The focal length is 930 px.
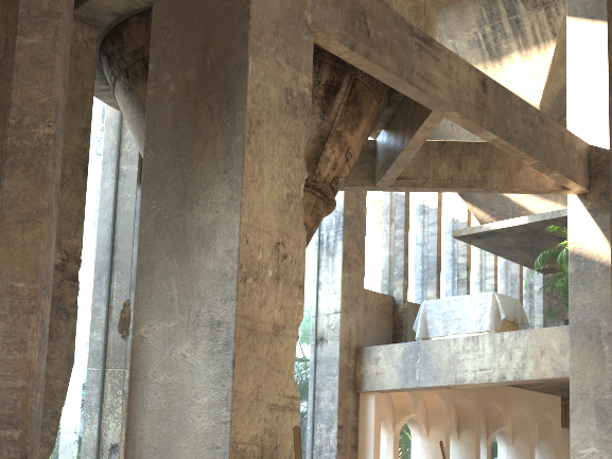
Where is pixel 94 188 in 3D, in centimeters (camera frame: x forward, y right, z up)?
(4788, -1039, 194)

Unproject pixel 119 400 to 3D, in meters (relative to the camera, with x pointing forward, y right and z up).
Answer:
(11.75, -2.34, -2.15)

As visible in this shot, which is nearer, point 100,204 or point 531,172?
point 531,172

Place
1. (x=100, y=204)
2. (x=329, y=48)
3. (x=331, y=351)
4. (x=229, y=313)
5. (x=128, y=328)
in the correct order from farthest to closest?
(x=100, y=204)
(x=331, y=351)
(x=128, y=328)
(x=329, y=48)
(x=229, y=313)

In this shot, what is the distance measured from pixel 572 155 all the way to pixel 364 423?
538 cm

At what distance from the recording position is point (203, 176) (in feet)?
21.5

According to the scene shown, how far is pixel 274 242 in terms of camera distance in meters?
6.36

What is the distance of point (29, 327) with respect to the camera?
21.5ft

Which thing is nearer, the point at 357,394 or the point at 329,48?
the point at 329,48

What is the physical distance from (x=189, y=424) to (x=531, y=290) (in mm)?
14600

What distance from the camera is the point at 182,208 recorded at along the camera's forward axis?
21.7 feet

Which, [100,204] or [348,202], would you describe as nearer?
[348,202]

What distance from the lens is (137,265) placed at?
22.4ft

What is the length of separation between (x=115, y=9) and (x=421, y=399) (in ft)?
29.4

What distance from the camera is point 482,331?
45.9ft

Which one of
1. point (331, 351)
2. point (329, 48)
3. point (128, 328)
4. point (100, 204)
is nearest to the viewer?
point (329, 48)

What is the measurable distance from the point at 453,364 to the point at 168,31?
7761 millimetres

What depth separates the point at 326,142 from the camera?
32.5 feet

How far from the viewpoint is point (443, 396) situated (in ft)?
51.8

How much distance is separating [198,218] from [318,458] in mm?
8657

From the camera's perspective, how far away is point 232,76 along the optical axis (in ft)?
21.5

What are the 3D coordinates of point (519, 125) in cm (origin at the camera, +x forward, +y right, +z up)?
(1094, 248, 120)

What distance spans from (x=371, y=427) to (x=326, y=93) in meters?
6.45
